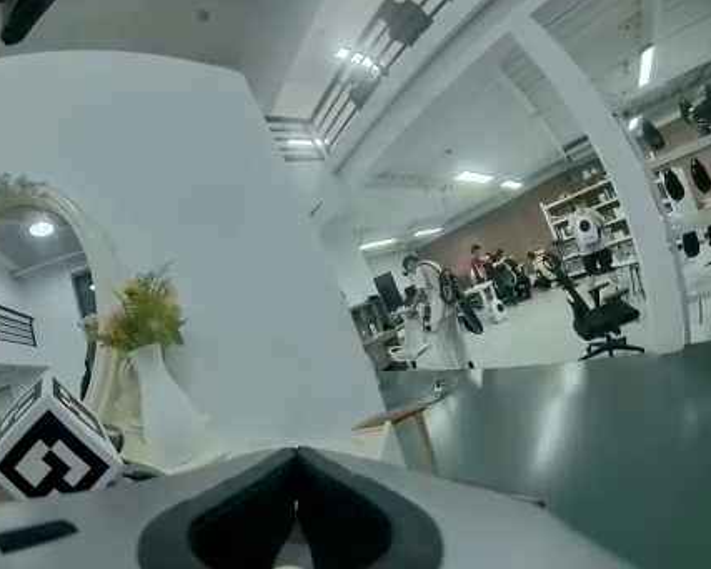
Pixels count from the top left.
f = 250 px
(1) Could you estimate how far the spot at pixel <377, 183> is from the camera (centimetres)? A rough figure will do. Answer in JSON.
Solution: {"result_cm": 349}
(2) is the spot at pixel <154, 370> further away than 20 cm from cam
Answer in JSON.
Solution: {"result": true}
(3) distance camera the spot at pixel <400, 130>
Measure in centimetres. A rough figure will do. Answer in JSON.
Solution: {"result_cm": 231}
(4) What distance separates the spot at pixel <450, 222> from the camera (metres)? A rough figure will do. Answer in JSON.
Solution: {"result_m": 5.38}
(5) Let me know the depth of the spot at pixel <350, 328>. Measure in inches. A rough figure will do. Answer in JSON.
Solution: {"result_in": 28}
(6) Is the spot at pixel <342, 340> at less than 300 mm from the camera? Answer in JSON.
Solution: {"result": false}
